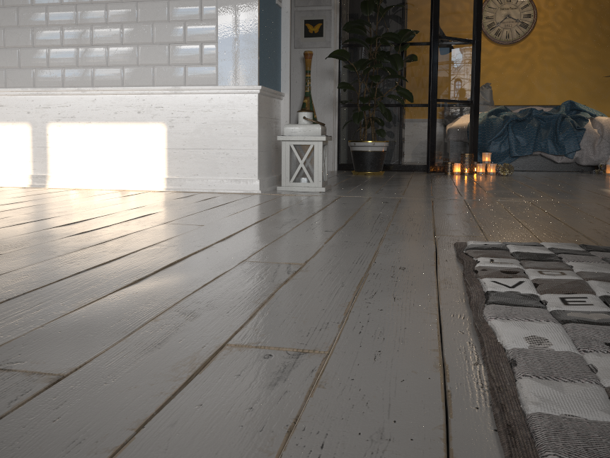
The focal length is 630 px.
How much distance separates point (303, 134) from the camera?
11.9ft

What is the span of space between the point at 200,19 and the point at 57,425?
308 cm

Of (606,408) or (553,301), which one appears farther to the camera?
(553,301)

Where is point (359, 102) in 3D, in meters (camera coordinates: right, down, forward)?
(0.54, -1.23, 6.07)

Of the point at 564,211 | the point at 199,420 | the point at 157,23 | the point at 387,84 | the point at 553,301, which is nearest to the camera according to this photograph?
the point at 199,420

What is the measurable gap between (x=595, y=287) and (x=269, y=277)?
652 millimetres

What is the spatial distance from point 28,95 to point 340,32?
3.25 m

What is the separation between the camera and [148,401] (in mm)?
734

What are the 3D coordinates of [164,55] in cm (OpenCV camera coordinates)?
(-79, -98, 347)

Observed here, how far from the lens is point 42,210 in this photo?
8.48 ft

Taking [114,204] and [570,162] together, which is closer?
[114,204]

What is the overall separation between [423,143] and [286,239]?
14.3 ft

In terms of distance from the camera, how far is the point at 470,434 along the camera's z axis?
2.19ft

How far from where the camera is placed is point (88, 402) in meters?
0.73

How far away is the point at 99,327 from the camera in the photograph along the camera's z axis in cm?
101

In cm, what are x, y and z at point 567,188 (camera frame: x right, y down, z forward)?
(170, -26, 407)

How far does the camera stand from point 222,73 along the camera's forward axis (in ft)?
11.2

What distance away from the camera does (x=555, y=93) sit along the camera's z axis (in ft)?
26.8

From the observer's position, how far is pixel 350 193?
3514 millimetres

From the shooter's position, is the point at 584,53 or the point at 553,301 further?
the point at 584,53

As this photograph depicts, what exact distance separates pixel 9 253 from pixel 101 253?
236 mm

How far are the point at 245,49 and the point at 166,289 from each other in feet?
7.83

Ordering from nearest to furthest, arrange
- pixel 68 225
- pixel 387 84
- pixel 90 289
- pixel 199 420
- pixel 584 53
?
pixel 199 420, pixel 90 289, pixel 68 225, pixel 387 84, pixel 584 53
